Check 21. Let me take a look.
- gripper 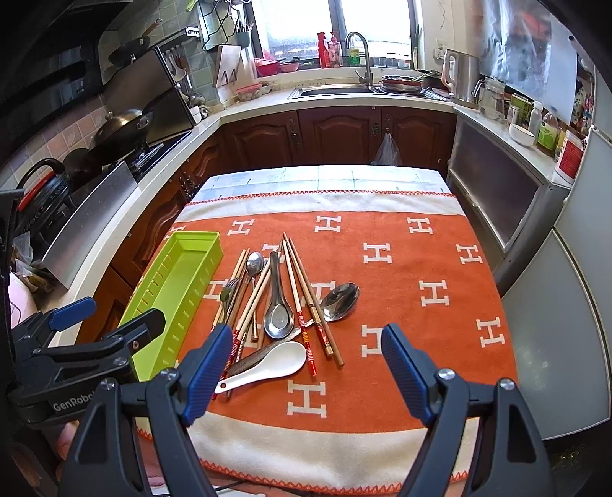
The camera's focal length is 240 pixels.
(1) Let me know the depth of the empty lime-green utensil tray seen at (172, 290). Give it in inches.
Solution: 14.6 inches
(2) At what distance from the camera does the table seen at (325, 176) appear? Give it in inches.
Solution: 21.6 inches
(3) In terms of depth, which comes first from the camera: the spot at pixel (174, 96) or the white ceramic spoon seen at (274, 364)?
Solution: the white ceramic spoon seen at (274, 364)
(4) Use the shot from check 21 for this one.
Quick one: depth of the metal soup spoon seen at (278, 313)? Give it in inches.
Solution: 12.6 inches
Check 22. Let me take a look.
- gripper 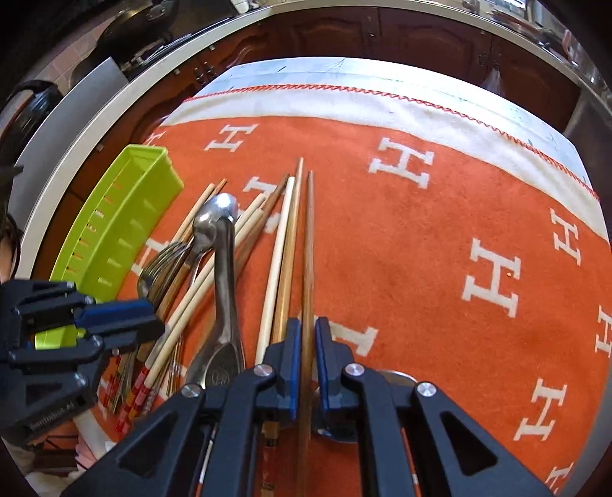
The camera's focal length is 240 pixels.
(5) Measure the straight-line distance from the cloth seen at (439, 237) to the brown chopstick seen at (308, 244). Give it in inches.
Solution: 3.4 inches
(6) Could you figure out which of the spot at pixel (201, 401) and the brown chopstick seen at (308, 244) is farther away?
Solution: the brown chopstick seen at (308, 244)
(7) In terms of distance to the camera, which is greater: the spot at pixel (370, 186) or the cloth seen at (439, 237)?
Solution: the spot at pixel (370, 186)
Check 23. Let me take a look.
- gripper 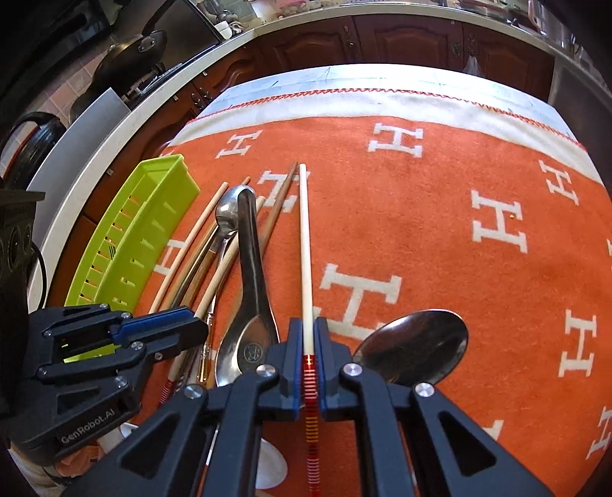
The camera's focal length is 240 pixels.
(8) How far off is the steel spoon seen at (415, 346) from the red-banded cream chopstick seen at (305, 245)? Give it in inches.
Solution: 3.4 inches
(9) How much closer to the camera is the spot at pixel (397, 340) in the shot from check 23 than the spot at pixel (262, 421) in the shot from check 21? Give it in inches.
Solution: 5.1 inches
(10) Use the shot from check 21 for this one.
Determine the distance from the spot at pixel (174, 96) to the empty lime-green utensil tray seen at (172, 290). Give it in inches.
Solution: 32.9 inches
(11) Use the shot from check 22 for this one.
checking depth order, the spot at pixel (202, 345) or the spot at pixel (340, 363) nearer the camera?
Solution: the spot at pixel (340, 363)
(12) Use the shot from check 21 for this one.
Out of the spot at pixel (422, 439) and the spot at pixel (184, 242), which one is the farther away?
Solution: the spot at pixel (184, 242)
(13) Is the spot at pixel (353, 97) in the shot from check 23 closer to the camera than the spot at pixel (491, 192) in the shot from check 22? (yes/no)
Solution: no
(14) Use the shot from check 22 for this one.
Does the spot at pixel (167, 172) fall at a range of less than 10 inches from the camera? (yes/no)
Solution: yes
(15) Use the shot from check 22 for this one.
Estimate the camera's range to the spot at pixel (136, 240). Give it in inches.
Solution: 6.7 inches
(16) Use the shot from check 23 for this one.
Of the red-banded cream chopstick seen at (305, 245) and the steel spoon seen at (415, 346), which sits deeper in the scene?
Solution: the red-banded cream chopstick
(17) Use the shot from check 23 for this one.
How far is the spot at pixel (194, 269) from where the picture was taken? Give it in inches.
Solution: 6.9 inches
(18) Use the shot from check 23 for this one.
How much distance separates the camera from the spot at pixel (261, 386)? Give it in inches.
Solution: 2.9 inches
